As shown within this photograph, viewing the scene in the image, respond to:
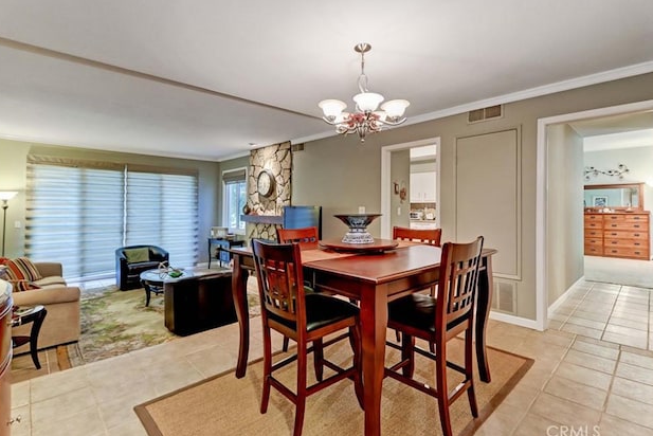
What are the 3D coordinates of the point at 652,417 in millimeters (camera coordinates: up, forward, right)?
(-1166, 1880, 1904)

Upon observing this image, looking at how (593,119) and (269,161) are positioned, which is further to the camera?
(269,161)

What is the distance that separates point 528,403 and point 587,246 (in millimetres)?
7532

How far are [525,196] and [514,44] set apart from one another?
1579 millimetres

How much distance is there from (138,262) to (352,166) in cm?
384

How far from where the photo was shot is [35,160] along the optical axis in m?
5.13

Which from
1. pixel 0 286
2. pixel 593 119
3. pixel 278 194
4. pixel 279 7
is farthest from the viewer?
pixel 278 194

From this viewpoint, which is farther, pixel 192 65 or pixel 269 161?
pixel 269 161

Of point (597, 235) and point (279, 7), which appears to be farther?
point (597, 235)

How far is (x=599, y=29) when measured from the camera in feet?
6.95

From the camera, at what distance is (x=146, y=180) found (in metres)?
6.36

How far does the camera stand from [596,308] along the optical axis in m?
3.91

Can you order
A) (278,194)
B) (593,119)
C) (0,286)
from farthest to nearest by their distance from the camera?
(278,194), (593,119), (0,286)

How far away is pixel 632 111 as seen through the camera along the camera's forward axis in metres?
2.73

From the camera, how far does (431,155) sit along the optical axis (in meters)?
6.53

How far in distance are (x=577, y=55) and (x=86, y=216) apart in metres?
7.16

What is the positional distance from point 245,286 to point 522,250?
2.83 meters

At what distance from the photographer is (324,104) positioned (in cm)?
237

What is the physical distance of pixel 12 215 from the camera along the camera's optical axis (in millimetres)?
4974

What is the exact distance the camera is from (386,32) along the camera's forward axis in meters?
2.12

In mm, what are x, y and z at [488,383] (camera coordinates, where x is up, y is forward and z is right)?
(-1152, 2221, 1125)

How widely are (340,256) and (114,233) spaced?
572 centimetres

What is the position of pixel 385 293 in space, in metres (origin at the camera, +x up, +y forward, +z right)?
(-0.36, 1.50, 0.28)
